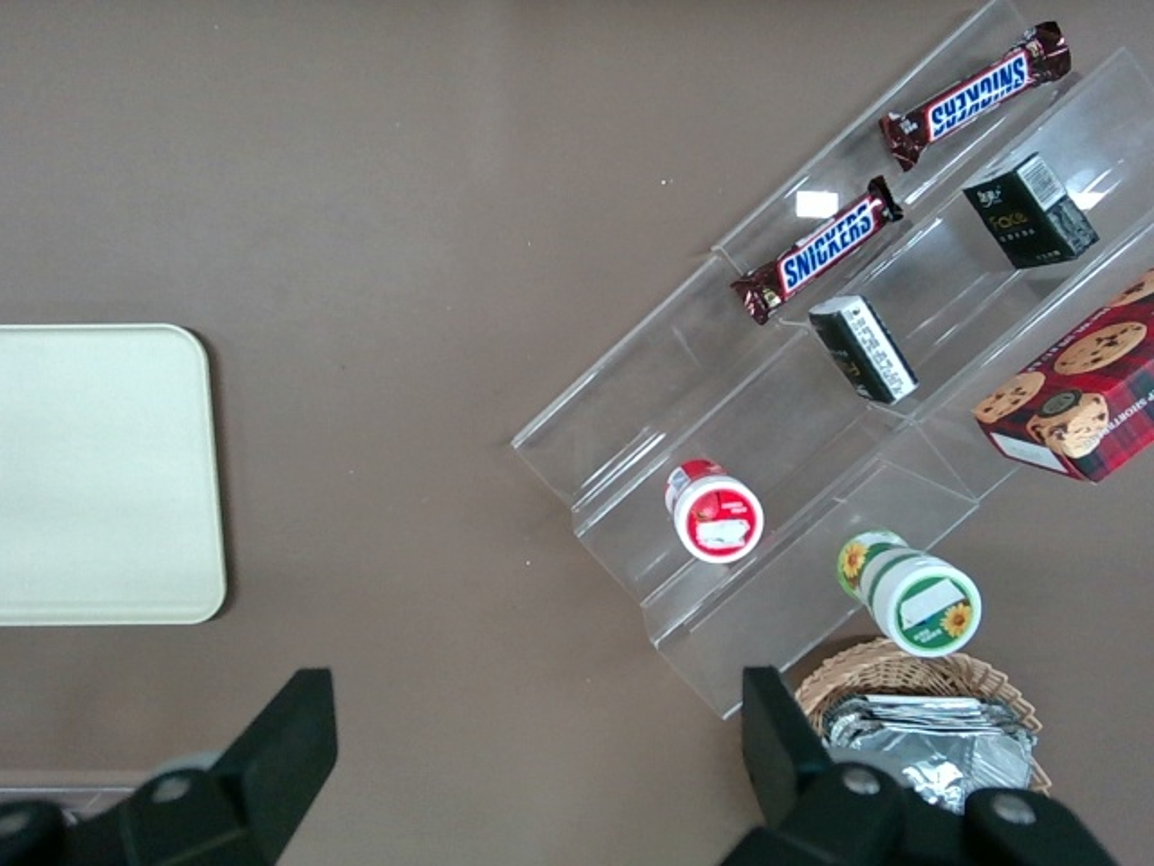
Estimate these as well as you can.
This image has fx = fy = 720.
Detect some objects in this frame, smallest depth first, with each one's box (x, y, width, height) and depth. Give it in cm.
- white tub with sunflower: [837, 530, 146, 127]; 38.1 cm
- white tub with red lid: [665, 460, 100, 103]; 40.9 cm
- chocolate candy bar: [810, 296, 108, 108]; 43.2 cm
- chocolate candy bar: [730, 177, 173, 148]; 51.5 cm
- clear plastic display rack: [512, 0, 642, 716]; 60.9 cm
- wicker basket: [797, 639, 254, 155]; 62.2 cm

